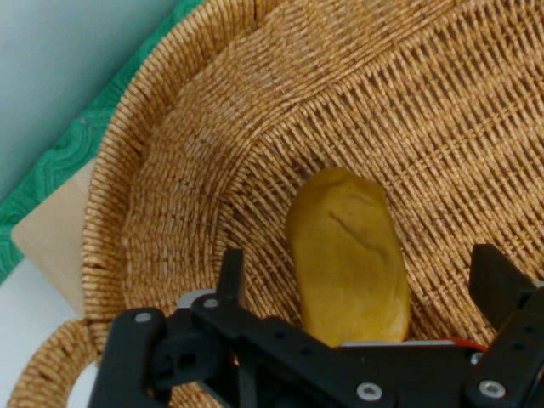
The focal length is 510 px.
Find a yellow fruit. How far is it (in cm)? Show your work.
Location: (349, 256)
Opposite edges: (294, 268), (400, 248)
Size in pixels = sqrt((400 - 294)^2 + (268 - 248)^2) = 108 px
Real size: about 4.6 cm
Depth = focal length * real size / size in pixels = 510 * 4.6 / 108 = 21.7 cm
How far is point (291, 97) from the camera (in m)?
0.271
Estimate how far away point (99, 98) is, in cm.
53.7
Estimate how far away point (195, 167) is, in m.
0.263
